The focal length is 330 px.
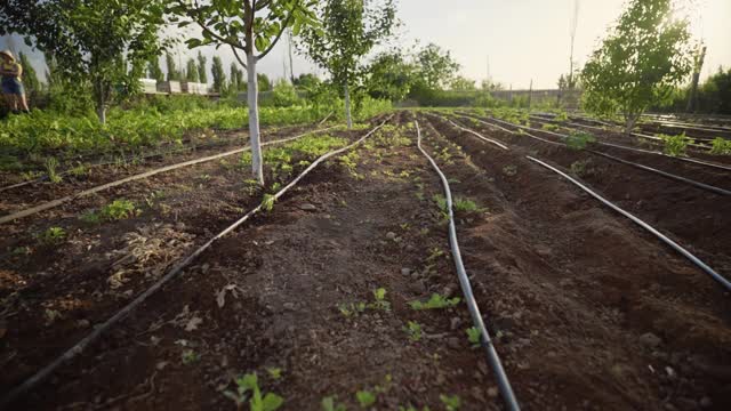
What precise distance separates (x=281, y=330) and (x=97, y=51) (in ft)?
29.9

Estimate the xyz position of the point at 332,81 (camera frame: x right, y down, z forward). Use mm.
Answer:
(-1277, -4862, 12852)

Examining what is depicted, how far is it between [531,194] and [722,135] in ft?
31.0

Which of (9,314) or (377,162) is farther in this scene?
(377,162)

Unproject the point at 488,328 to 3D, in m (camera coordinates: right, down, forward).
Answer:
(0.92, 0.92, 2.44)

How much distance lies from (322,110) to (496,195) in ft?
44.1

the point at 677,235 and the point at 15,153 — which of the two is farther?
the point at 15,153

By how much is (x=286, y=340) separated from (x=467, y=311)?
55.2 inches

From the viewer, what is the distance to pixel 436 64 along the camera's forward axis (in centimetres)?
4781

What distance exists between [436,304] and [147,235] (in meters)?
3.10

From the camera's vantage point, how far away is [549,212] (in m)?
4.81

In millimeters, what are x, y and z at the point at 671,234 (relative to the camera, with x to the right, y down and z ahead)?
(3562, 340, 3818)

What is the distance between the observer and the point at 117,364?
6.68ft

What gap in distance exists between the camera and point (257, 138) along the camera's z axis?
17.2 ft

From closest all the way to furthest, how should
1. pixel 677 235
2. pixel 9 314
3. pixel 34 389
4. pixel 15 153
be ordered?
pixel 34 389
pixel 9 314
pixel 677 235
pixel 15 153

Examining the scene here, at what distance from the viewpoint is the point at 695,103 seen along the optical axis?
63.9ft

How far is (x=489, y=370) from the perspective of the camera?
2.04 m

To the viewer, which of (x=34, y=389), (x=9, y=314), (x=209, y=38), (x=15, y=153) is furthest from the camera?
(x=15, y=153)

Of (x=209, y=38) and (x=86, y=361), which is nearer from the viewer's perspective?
(x=86, y=361)

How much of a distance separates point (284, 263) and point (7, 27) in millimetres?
8833

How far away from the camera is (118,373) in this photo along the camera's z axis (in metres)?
1.99

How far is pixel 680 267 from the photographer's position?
305 cm

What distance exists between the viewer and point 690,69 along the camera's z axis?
7879 mm
